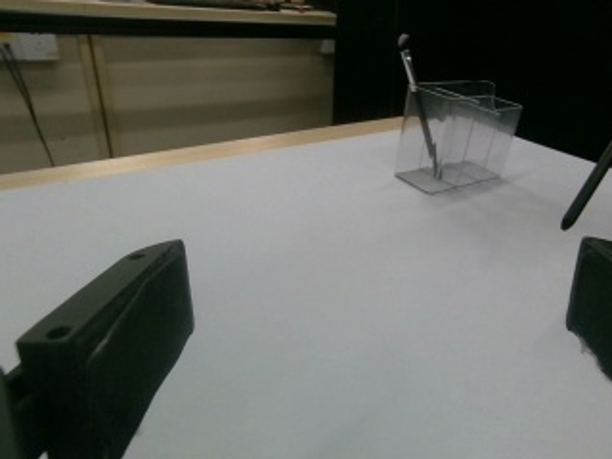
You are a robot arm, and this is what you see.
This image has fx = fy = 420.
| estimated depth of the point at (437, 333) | 24.9 cm |
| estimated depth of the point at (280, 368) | 22.3 cm |
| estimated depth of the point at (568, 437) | 19.1 cm |
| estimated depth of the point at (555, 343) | 24.6 cm |
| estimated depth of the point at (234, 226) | 34.6 cm |
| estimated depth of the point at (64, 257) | 29.8 cm |
